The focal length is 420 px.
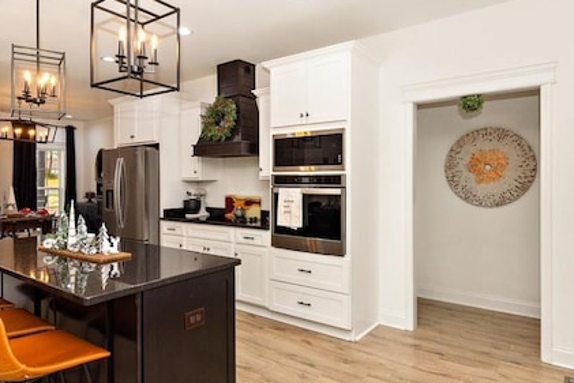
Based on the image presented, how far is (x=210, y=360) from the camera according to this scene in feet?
7.20

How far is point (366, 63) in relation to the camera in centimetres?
378

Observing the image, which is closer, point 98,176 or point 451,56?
point 451,56

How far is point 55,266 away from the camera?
2.12 metres

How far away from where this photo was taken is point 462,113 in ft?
15.3

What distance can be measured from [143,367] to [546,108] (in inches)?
128

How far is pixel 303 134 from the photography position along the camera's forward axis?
380 centimetres

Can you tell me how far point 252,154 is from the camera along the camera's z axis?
463cm

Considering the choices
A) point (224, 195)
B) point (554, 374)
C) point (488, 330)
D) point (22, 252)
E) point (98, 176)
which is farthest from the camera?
point (98, 176)

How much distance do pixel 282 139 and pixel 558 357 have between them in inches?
107

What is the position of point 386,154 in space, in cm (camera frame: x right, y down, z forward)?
(91, -35, 401)

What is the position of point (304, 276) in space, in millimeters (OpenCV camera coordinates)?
(147, 759, 3823)

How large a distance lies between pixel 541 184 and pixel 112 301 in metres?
3.10

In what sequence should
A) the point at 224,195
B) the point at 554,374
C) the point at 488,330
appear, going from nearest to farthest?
the point at 554,374 → the point at 488,330 → the point at 224,195

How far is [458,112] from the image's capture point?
4.70 metres

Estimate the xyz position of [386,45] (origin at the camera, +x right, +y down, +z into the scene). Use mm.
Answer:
(914, -1363, 3985)

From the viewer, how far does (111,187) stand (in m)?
5.07

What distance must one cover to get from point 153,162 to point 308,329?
2.71 m

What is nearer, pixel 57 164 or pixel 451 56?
pixel 451 56

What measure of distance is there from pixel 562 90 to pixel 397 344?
2.31 metres

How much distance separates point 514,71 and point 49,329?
3.60m

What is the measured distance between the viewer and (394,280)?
157 inches

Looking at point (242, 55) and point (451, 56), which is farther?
point (242, 55)
